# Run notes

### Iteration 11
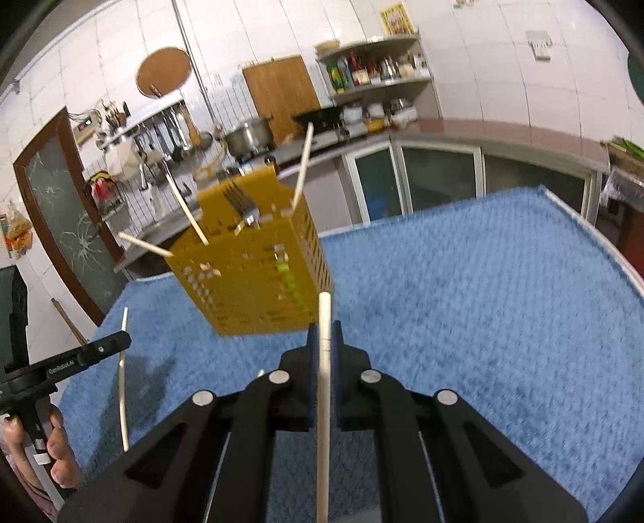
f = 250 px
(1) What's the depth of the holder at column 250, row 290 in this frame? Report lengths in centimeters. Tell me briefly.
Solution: It's 23.8 cm away.

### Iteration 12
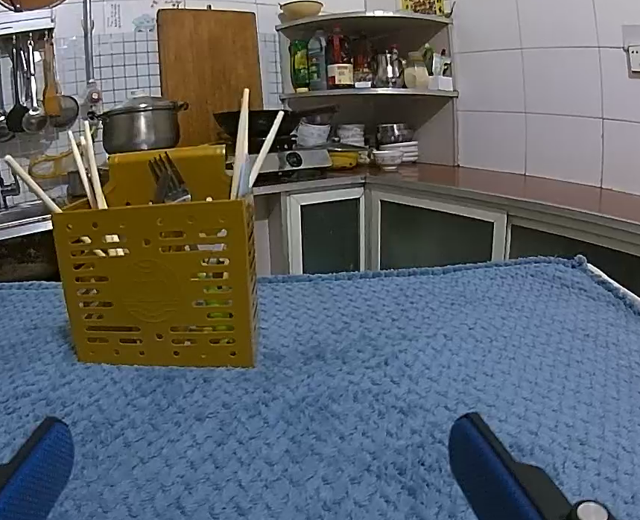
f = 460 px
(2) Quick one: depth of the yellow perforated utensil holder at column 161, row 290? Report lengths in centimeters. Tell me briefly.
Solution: 32.4 cm.
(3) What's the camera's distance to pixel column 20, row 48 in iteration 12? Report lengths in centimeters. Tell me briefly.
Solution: Roughly 118.9 cm from the viewpoint.
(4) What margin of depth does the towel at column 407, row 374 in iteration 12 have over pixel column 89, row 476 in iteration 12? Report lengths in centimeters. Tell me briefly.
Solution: I'd say 11.7 cm.
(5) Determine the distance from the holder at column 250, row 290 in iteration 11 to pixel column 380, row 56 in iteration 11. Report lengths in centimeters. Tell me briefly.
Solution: That's roughly 183.5 cm.
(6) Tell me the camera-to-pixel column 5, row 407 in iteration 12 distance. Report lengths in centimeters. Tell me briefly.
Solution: Looks like 26.4 cm.
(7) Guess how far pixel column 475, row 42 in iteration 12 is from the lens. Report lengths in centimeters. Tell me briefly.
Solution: Estimated at 163.6 cm.
